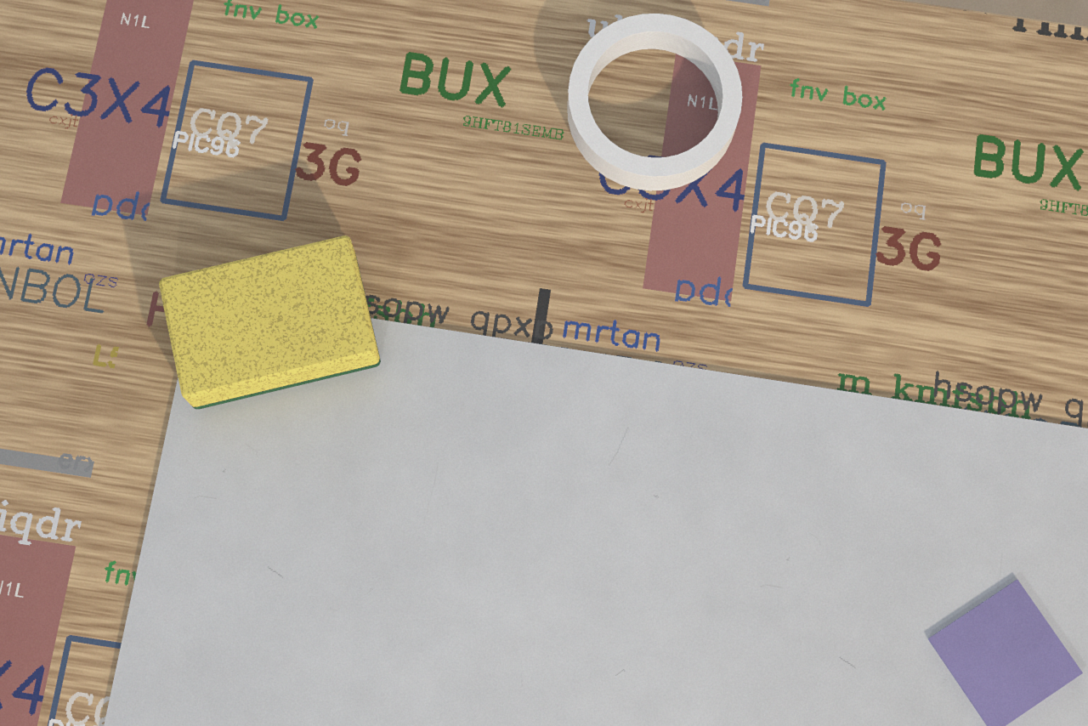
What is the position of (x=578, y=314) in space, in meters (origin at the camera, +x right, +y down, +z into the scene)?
(0.019, -0.027, 0.923)

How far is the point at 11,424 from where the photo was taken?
905 millimetres

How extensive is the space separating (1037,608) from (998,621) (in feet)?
0.07

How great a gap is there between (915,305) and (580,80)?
0.743 ft

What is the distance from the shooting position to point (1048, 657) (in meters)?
0.88

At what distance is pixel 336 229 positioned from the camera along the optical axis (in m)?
0.93

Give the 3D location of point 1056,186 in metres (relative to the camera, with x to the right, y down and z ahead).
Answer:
(0.293, -0.101, 0.943)

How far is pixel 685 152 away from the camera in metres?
0.92

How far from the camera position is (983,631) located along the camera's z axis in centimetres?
87.9

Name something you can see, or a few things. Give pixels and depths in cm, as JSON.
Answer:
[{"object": "tile", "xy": [1005, 655], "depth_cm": 87.6}]

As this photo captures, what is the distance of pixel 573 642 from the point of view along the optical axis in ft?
2.88

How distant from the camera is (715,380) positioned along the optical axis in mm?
912

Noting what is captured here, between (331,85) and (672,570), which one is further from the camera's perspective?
(331,85)

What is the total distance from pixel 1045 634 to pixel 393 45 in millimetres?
489

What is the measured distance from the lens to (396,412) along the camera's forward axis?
2.971 feet

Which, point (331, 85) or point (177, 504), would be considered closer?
point (177, 504)

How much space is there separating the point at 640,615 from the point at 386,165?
0.29 metres

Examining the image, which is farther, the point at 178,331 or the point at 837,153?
the point at 837,153
